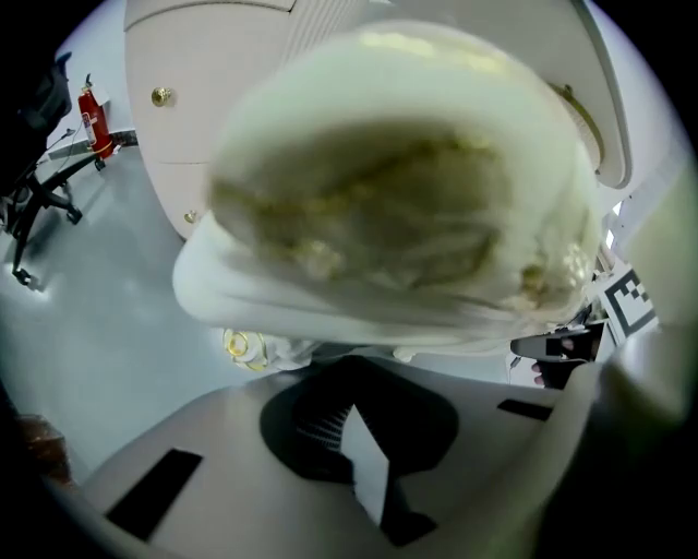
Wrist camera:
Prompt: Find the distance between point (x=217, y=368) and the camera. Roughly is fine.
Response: 0.24 m

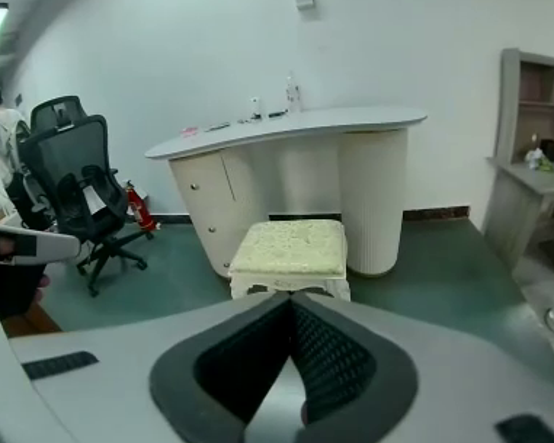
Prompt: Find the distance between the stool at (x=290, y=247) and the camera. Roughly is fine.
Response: 0.67 m

